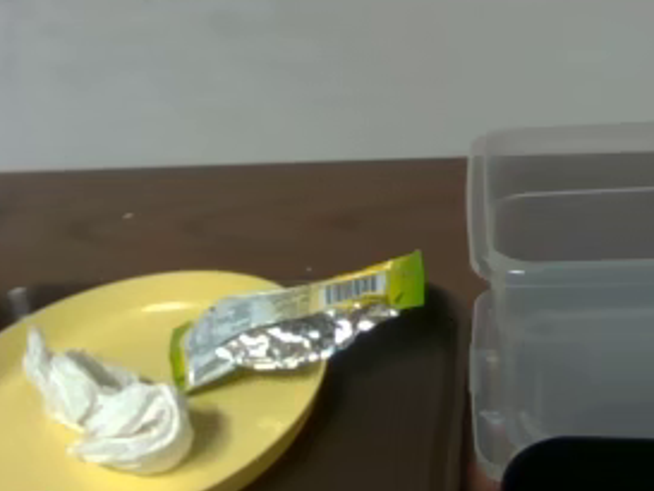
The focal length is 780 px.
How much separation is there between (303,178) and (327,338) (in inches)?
10.41

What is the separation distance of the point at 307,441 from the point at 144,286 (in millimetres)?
147

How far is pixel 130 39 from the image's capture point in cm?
62.2

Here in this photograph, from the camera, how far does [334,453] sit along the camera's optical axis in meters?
0.343

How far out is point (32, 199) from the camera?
2.115 ft

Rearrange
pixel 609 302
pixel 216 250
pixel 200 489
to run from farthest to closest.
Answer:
1. pixel 216 250
2. pixel 609 302
3. pixel 200 489

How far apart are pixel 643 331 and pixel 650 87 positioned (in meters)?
0.246

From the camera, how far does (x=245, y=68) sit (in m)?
0.612

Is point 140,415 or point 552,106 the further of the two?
point 552,106

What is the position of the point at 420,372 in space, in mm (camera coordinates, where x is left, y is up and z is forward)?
(-47, -63, 382)

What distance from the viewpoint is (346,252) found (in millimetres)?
502

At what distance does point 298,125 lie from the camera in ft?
2.051

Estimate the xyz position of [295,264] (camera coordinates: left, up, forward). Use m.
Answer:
(0.018, -0.013, 0.499)

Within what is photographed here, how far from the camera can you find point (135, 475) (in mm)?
345

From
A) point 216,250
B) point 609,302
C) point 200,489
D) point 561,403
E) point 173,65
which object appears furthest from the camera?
point 173,65

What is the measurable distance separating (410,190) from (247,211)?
4.67 inches

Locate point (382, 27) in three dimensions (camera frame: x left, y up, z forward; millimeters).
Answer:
(-42, 158, 573)

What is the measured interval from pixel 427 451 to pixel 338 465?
0.128 ft

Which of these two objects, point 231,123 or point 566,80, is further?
point 231,123

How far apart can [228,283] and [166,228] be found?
0.465 ft

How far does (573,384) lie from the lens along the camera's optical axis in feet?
1.159

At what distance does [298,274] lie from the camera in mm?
487

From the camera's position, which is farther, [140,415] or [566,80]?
[566,80]
